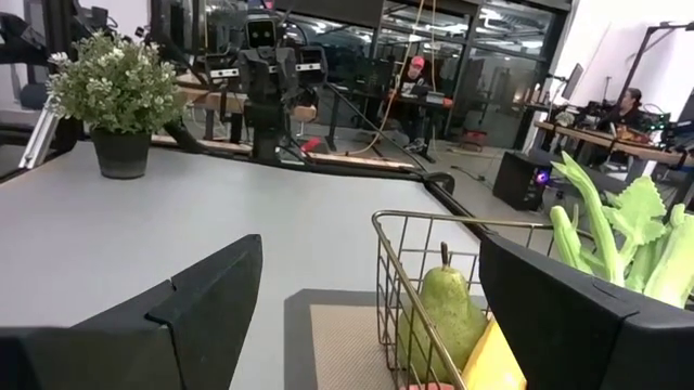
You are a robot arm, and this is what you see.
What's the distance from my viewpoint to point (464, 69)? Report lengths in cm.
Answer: About 439.7 centimetres
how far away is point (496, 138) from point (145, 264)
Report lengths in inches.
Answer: About 191.6 inches
